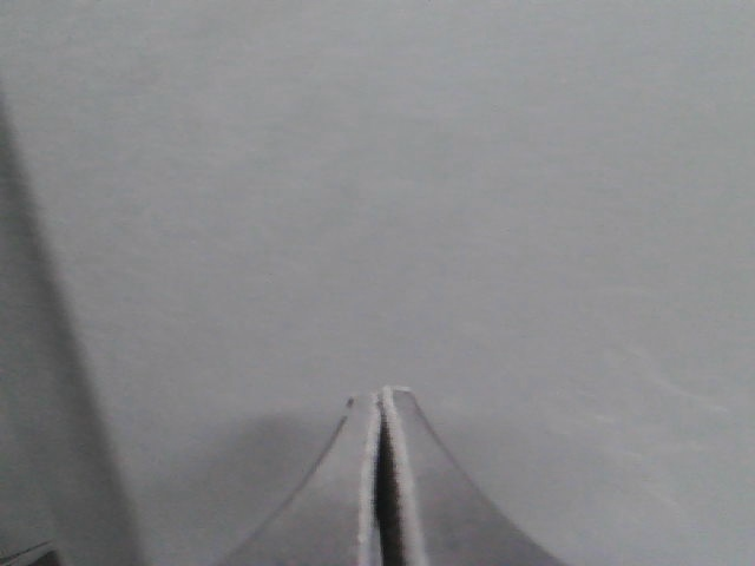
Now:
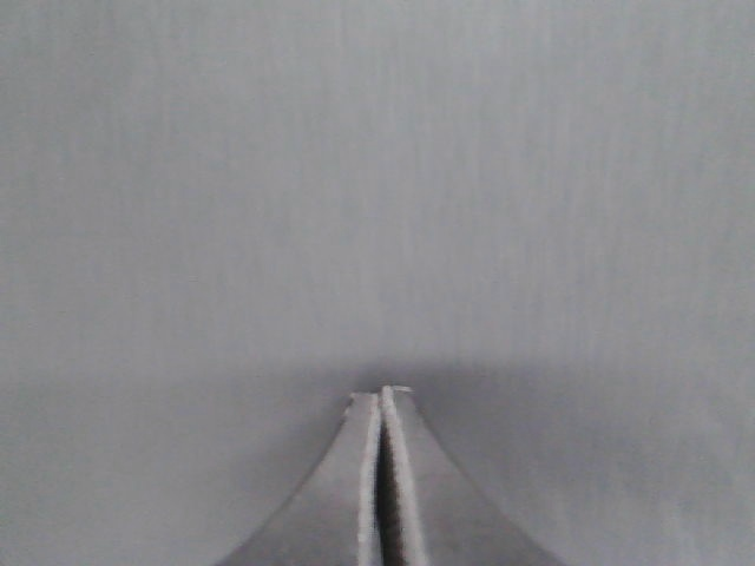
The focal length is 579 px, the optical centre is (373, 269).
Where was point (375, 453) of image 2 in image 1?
on the gripper
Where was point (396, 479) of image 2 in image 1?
on the gripper
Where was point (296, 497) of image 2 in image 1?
on the gripper
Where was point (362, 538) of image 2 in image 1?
on the gripper
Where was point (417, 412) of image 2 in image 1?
on the gripper
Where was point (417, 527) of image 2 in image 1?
on the gripper
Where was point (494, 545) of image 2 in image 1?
on the gripper
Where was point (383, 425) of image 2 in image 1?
on the gripper
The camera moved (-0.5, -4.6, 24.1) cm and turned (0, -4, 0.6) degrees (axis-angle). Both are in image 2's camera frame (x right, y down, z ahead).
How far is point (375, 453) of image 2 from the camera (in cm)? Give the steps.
Match in image 1: it moves with the camera, so can't triangulate
Depth: about 8.8 cm
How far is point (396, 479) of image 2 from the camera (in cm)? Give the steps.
Match in image 1: it moves with the camera, so can't triangulate
Depth: about 8.2 cm
